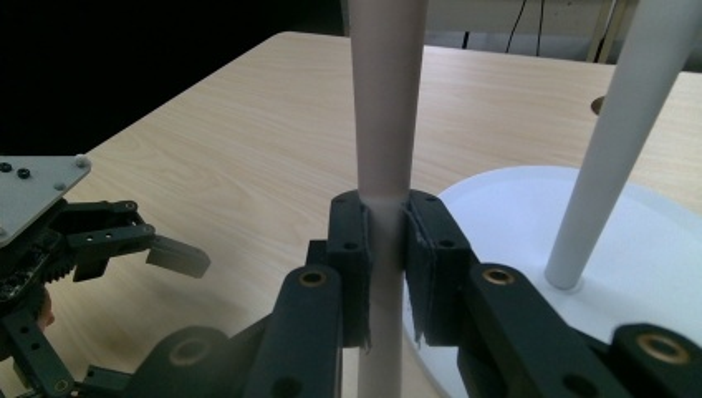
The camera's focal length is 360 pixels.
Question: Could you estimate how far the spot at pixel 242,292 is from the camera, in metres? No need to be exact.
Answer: I'd say 0.28 m.

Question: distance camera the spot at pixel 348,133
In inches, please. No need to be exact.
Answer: That's 16 in.

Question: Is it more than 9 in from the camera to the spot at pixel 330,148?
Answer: Yes.

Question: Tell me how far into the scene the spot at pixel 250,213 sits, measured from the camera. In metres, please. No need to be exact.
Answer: Depth: 0.34 m.

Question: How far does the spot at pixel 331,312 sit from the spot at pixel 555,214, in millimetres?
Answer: I'd say 259 mm.

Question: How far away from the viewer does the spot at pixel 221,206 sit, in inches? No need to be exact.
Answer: Around 14 in.

